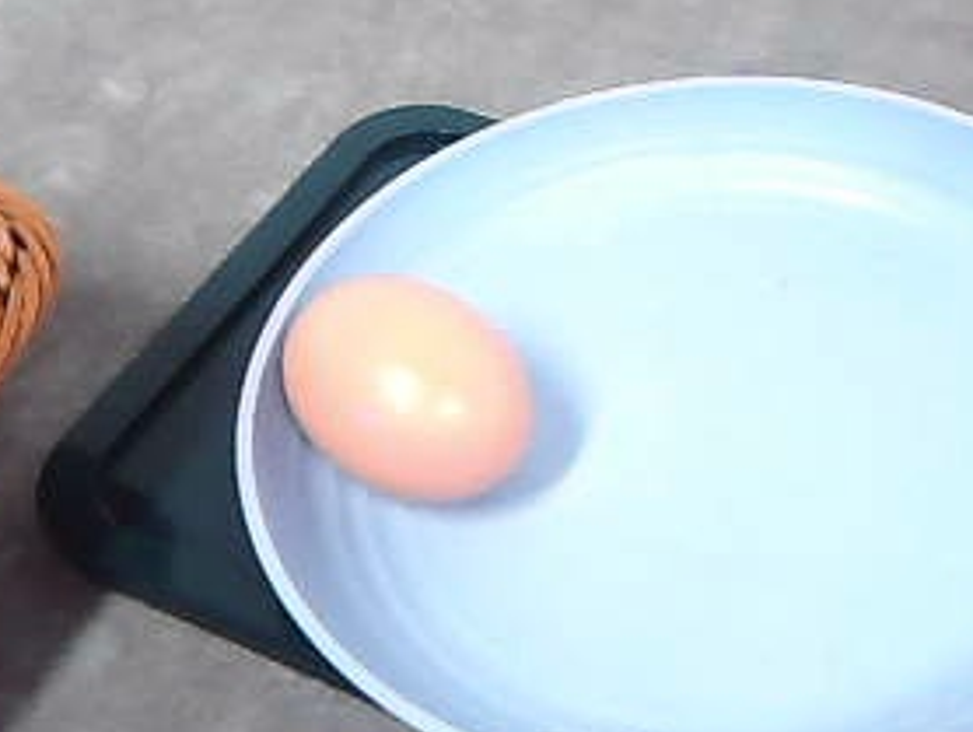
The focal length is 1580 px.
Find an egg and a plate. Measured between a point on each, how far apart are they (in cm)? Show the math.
Egg: pixel (404, 380), depth ≈ 31.4 cm
Plate: pixel (869, 481), depth ≈ 33.3 cm
Difference across the image ≈ 9.8 cm
Depth difference = 33.3 − 31.4 = 1.9 cm
Straight-line distance = √(difference across the image² + depth difference²) = √(9.8² + 1.9²) = 10.0 cm
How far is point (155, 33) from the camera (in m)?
0.467
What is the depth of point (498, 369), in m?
0.321
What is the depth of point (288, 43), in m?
0.462
